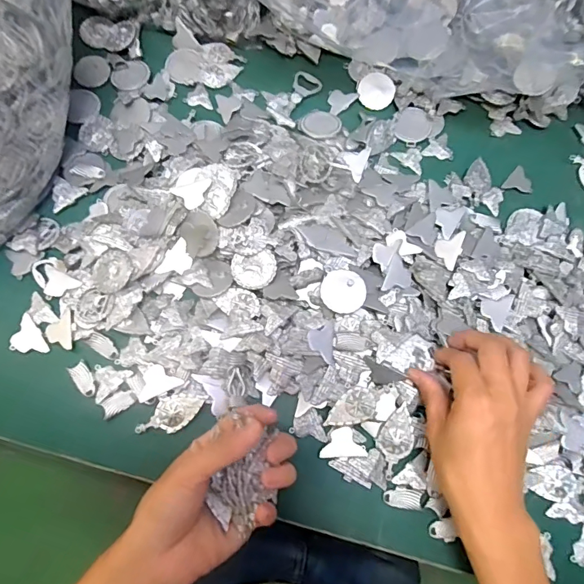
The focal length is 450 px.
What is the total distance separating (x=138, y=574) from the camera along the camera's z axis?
27.7 centimetres

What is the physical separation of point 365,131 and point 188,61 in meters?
0.198

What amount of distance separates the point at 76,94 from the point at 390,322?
0.379 metres

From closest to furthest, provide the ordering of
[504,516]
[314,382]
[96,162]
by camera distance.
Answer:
[504,516] < [314,382] < [96,162]

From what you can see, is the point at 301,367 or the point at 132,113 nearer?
the point at 301,367

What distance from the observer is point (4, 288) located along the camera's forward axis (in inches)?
15.36

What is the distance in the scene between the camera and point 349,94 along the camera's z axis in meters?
0.459

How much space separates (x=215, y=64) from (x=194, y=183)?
16.0 cm

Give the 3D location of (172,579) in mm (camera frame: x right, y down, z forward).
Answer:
(-75, 180, 281)

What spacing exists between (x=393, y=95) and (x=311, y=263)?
0.210 meters

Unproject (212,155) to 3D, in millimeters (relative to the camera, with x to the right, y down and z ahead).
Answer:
(-73, -125, 412)

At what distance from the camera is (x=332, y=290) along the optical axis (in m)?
0.368

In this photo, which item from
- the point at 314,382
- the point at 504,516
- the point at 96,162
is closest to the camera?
the point at 504,516

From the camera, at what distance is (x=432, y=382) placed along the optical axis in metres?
0.339

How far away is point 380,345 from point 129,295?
0.694ft

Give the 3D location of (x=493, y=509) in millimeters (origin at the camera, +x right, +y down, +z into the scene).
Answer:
(129, 139, 287)

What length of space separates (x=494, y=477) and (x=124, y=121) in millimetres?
437

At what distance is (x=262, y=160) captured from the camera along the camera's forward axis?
416 millimetres

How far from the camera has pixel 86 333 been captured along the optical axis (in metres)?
0.379

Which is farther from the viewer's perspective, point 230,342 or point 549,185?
point 549,185

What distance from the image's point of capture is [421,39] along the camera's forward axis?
460 mm

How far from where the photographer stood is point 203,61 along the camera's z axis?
0.465 metres

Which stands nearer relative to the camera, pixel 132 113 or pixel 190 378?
pixel 190 378
